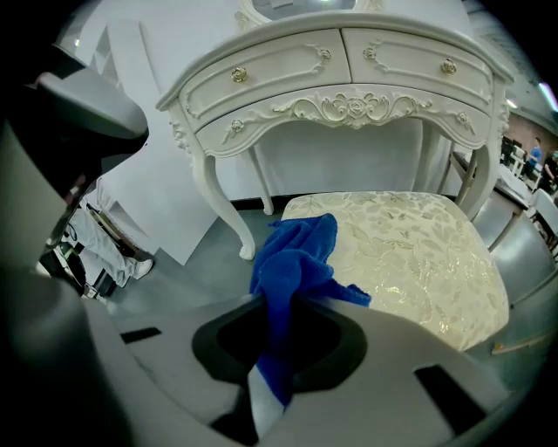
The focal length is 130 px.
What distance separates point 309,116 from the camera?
0.701 ft

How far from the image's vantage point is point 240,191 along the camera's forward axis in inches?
37.68

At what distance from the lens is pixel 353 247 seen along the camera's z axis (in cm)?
13.2

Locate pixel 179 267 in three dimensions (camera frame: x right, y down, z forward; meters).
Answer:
(-0.760, 0.299, 0.804)

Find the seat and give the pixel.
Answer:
(410, 254)

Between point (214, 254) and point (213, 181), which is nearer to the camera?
point (213, 181)

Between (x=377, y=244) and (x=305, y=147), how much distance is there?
0.674 m

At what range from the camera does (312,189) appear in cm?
80.9

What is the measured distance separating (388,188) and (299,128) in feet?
2.015

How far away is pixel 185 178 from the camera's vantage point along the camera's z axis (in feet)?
2.592

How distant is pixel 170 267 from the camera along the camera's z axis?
0.826m

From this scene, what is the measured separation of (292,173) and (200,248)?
82.9 centimetres

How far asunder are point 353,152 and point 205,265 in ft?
3.575

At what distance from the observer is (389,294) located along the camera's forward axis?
0.088 meters

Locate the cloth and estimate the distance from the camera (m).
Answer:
[296,254], 0.106 m

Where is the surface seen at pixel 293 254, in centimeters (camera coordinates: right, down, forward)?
(0.9, 2.3, 10.7)

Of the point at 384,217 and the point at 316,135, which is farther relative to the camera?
the point at 316,135

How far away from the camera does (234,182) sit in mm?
907

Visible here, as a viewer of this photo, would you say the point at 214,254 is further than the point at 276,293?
Yes
